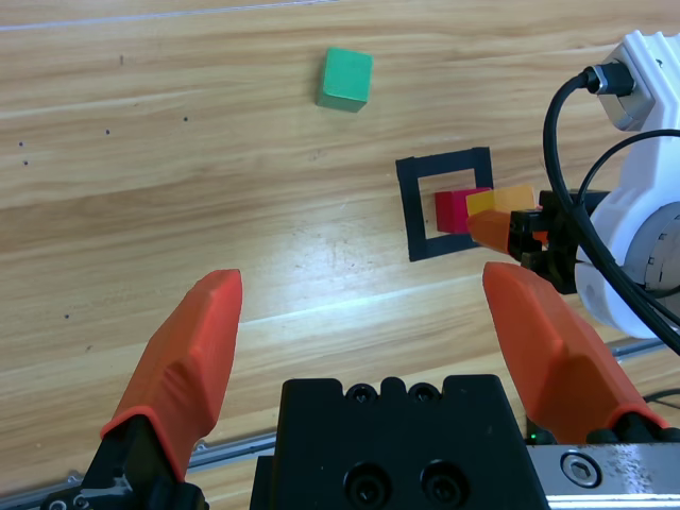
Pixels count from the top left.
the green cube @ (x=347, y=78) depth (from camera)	35.6cm.
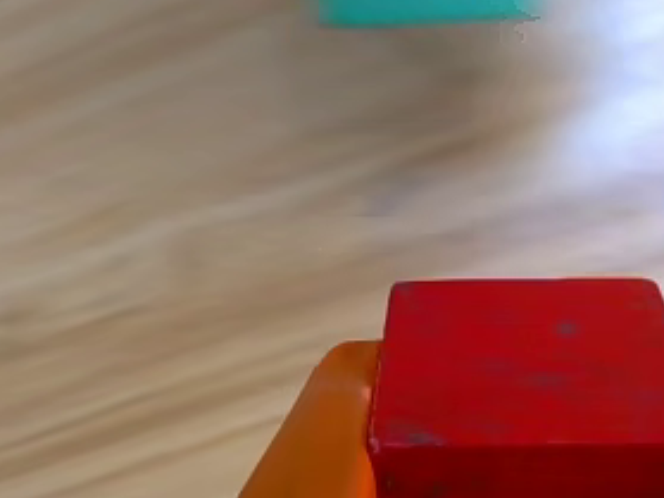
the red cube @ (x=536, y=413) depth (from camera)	10.9cm.
